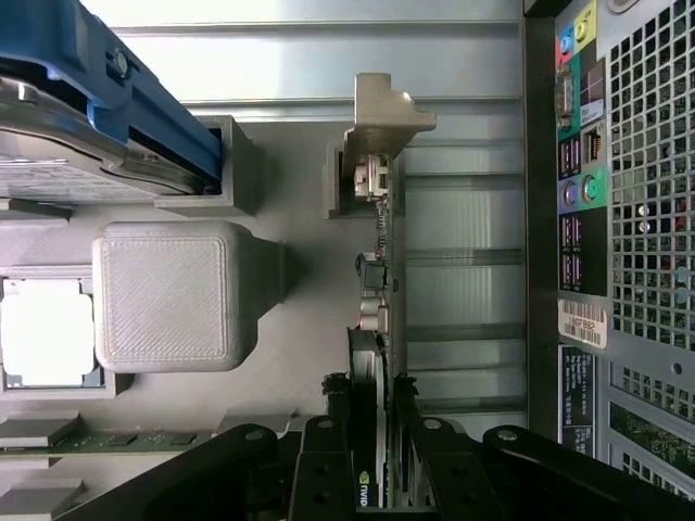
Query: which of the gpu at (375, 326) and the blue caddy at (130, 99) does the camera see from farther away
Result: the gpu
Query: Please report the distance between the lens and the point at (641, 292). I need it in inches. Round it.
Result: approximately 6 in
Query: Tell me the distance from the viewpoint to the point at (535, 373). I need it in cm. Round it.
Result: approximately 21 cm
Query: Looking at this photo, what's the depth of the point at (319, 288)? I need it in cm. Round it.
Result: approximately 22 cm
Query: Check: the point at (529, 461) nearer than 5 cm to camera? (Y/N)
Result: N
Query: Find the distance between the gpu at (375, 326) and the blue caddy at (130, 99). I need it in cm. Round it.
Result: approximately 10 cm
